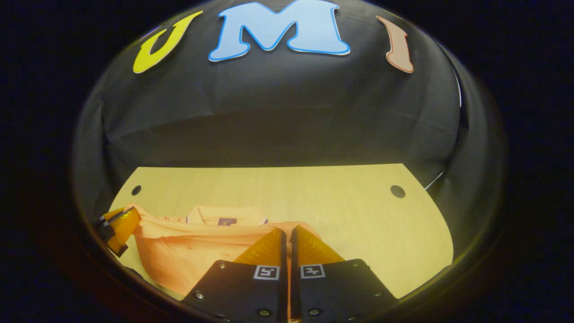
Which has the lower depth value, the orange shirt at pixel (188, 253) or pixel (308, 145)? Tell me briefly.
The orange shirt at pixel (188, 253), I think.
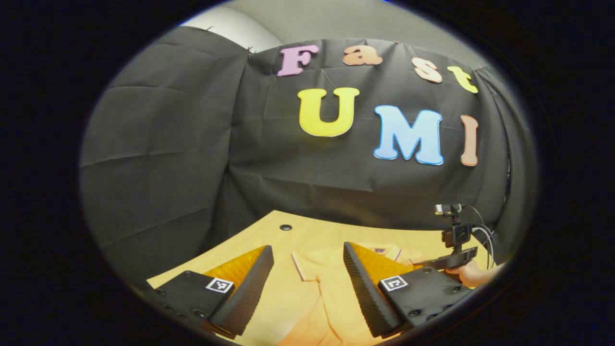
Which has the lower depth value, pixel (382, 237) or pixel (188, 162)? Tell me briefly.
Pixel (382, 237), I think.
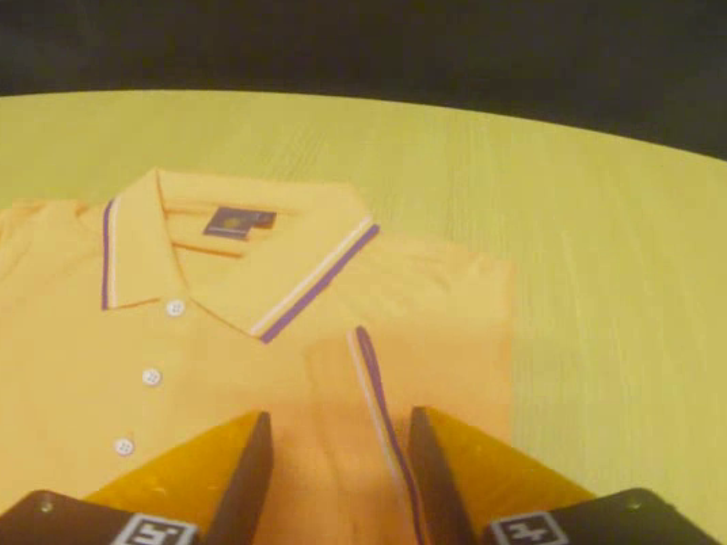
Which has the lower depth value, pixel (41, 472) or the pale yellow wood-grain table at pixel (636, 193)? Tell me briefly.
Pixel (41, 472), I think.
